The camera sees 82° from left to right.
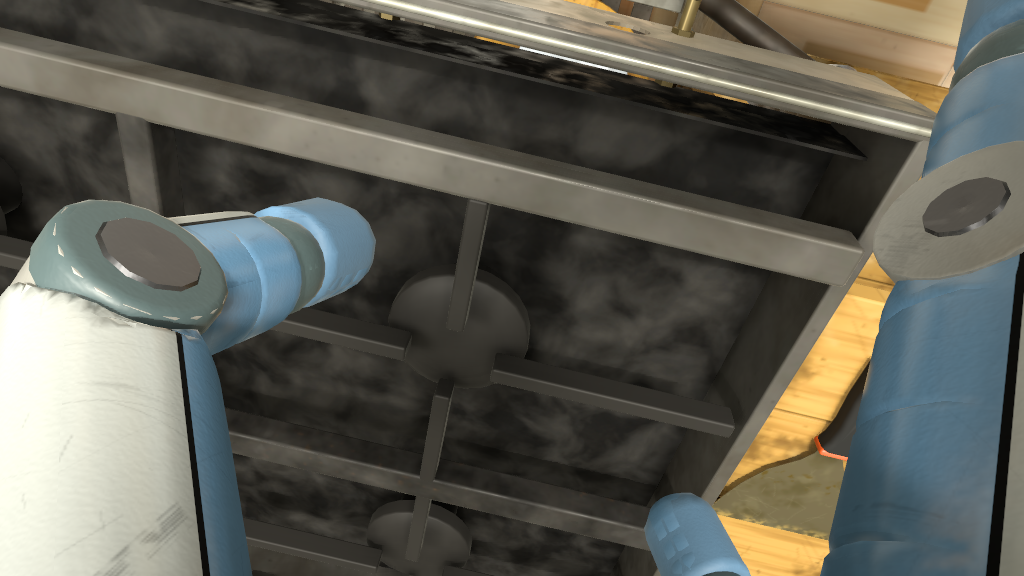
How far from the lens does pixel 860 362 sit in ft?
1.56

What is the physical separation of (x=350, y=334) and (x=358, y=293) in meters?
0.10

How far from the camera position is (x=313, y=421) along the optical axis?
0.58m

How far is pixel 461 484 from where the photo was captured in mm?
473

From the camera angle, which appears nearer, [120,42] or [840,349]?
[120,42]

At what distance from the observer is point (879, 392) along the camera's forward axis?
0.198 feet

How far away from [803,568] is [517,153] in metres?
0.56

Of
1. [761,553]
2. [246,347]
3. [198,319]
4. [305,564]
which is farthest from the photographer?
[305,564]

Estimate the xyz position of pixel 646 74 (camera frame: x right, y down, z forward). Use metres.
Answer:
(0.068, -0.108, 0.300)

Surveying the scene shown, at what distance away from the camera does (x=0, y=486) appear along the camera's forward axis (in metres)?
0.05

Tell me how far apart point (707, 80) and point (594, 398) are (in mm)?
212

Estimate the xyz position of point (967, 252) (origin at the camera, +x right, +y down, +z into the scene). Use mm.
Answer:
(49, -4, 63)

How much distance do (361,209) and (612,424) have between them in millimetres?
289

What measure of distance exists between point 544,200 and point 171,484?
286 millimetres

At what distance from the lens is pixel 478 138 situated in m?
0.41

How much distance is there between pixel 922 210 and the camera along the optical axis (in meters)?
0.07

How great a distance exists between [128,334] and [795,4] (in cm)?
125.0

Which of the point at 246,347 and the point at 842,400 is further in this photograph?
the point at 246,347

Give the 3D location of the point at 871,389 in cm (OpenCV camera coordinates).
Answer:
(3.8, 1.1, 6.2)

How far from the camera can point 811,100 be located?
296mm

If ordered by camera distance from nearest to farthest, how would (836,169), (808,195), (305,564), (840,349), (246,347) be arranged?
(836,169) < (808,195) < (840,349) < (246,347) < (305,564)

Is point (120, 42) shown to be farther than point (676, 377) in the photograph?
No

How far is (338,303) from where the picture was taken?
1.642 ft
